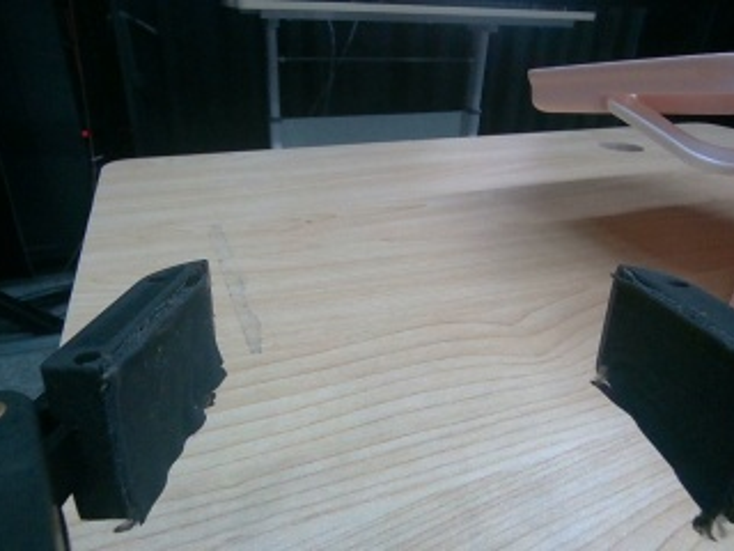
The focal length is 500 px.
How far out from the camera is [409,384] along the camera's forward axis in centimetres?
18.5

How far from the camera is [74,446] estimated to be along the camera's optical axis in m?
0.066

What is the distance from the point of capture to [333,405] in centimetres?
17.4

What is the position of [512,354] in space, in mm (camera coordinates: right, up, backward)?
(59, -32, -202)

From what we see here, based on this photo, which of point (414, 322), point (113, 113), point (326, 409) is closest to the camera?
point (326, 409)

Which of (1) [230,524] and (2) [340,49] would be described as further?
(2) [340,49]

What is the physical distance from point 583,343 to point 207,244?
19.5 cm

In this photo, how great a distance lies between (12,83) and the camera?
36.21 inches

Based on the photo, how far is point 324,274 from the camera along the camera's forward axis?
25.2 cm

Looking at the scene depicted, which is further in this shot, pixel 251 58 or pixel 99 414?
pixel 251 58

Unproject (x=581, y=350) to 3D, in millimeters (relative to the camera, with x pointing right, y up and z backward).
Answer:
(89, -31, -207)

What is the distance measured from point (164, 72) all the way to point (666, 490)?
125.2 centimetres

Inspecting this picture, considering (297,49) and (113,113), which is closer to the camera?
(113,113)

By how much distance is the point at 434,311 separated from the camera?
22.7 centimetres

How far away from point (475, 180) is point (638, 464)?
0.876ft

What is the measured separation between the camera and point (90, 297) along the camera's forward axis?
22.3 centimetres

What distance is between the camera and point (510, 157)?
0.452 meters

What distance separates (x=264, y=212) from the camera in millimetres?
315

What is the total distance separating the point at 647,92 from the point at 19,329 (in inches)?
42.43

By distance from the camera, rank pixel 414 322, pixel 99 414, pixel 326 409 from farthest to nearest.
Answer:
pixel 414 322 → pixel 326 409 → pixel 99 414

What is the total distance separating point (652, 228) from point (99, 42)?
3.286 ft

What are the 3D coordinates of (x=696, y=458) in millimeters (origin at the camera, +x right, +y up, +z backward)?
(52, -29, -78)

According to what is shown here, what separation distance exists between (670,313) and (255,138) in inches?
51.53
